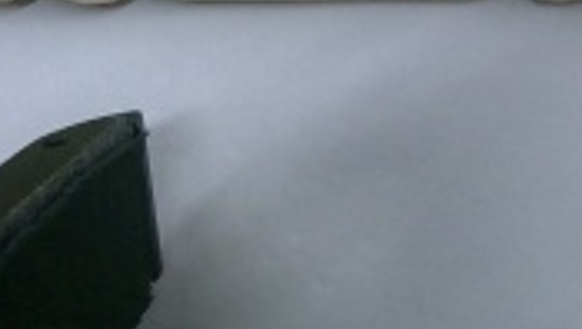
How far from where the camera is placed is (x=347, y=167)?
0.11 meters

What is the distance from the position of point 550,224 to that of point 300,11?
0.176 ft

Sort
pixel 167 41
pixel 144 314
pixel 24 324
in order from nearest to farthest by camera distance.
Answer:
1. pixel 24 324
2. pixel 144 314
3. pixel 167 41

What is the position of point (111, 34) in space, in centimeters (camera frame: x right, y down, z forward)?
(-2.9, -2.2, 12.7)

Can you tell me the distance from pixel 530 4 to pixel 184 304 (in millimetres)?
71

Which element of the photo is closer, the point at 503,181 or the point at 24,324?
the point at 24,324

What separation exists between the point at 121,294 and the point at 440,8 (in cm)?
6.6

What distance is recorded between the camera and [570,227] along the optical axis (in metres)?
0.10

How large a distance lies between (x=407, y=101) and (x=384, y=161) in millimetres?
10

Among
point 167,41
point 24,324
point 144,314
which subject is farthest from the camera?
point 167,41

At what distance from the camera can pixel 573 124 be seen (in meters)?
0.11

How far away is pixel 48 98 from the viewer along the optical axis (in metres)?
0.12

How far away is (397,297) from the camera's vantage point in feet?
0.34

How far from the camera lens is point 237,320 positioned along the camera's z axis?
0.11 metres

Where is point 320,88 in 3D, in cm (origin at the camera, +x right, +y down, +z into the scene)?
(0.5, -1.2, 11.6)

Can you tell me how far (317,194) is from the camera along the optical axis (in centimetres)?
11.1

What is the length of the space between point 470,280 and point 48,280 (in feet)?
0.18

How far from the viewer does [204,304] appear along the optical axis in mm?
109

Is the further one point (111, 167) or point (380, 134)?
point (380, 134)

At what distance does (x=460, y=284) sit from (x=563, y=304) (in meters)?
0.01

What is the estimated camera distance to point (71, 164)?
8.1 centimetres

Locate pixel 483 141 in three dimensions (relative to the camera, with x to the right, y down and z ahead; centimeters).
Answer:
(2.9, -0.3, 10.8)

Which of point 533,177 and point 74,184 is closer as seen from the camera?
point 74,184
